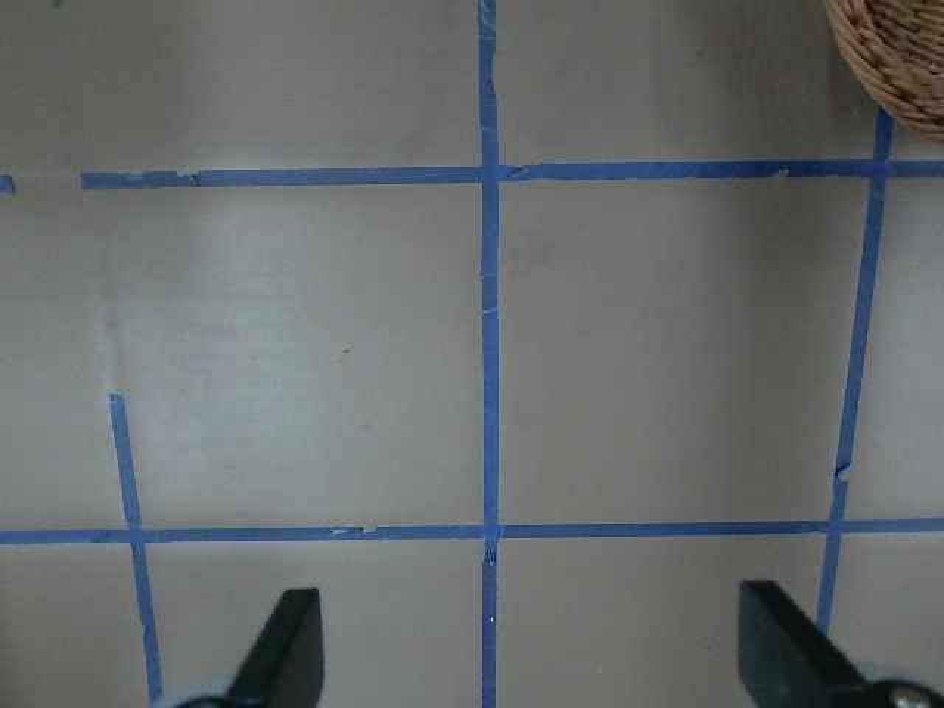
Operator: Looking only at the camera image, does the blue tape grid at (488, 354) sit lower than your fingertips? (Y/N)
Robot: N.
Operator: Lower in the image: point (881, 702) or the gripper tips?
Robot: Point (881, 702).
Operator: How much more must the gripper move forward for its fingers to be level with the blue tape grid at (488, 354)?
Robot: Approx. 28.5 cm.
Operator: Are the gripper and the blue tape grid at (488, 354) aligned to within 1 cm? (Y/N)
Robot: N.
